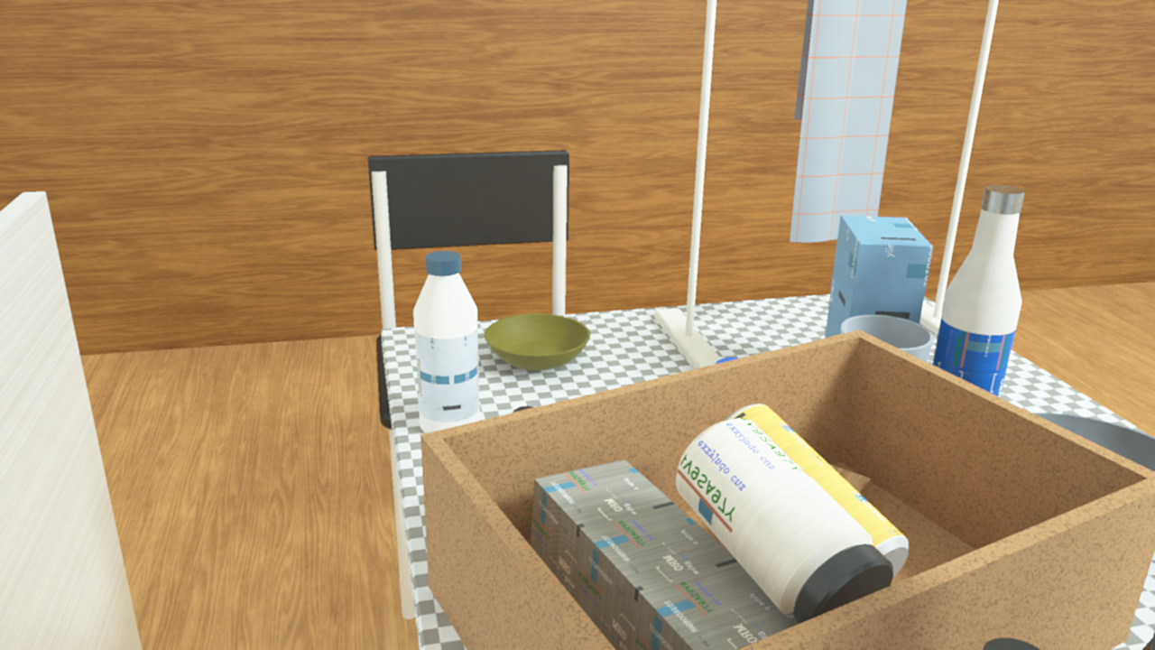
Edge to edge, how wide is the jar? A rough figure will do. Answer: about 59 millimetres
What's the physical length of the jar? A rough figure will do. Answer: about 119 millimetres
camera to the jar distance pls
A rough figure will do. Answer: about 478 millimetres
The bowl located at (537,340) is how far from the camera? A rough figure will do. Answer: about 1009 millimetres
